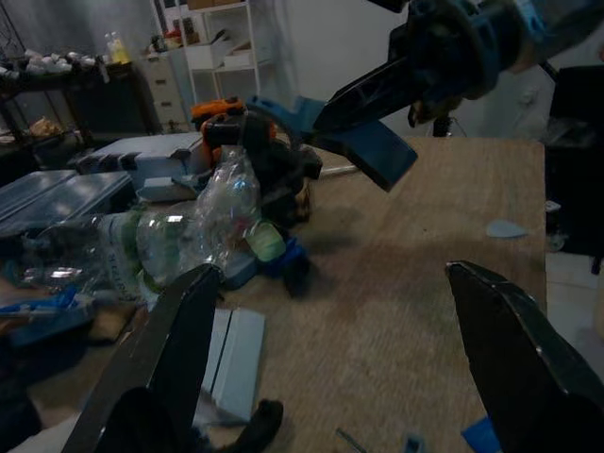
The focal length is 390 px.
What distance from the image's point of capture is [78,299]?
0.948ft

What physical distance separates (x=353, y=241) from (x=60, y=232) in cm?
26.3

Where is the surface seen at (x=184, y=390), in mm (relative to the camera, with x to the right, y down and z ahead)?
(-25, 34, 78)

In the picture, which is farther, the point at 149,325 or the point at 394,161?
the point at 394,161

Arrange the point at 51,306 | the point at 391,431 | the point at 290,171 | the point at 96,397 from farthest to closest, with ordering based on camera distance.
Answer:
1. the point at 290,171
2. the point at 51,306
3. the point at 391,431
4. the point at 96,397

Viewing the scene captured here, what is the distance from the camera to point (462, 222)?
0.373 m

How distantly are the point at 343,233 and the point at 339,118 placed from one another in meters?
0.142

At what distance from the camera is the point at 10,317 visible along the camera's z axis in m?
0.269

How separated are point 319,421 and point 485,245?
0.212 metres

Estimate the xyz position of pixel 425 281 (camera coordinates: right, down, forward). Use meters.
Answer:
(0.093, 0.046, 0.307)

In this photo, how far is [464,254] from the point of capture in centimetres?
33.1

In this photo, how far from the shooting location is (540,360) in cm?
6.8

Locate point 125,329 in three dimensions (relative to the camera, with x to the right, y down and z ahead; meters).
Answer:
(-0.145, 0.085, 0.306)

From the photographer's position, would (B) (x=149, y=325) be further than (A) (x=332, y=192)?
No

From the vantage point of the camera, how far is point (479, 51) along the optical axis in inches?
9.61

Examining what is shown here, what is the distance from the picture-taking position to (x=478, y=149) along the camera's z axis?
0.513 m

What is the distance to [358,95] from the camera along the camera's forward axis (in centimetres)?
26.3

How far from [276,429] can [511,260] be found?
0.743ft

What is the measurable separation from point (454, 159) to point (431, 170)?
4.2cm

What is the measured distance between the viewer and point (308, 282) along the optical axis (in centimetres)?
32.8

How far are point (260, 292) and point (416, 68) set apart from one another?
0.208m

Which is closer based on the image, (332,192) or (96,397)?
(96,397)

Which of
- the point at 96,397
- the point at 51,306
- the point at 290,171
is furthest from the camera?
the point at 290,171
